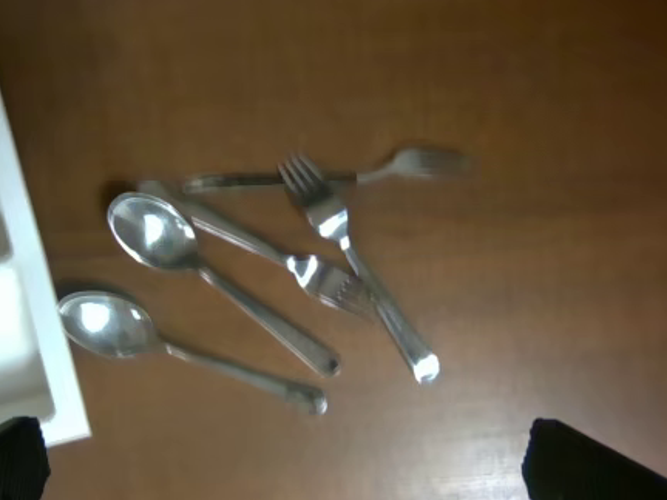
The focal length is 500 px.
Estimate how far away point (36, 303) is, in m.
0.305
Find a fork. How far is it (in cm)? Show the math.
Pixel: (312, 193)
Endpoints: (290, 160), (436, 374)
Size in pixels = √((436 - 290)² + (374 - 160)²) = 259 px
Real size ≈ 18.7 cm
Depth = focal length · real size / size in pixels = 500 · 18.7 / 259 = 36.1 cm
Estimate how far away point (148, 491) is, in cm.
35.7
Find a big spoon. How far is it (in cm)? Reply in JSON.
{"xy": [107, 323], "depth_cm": 34.7}
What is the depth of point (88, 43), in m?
0.354
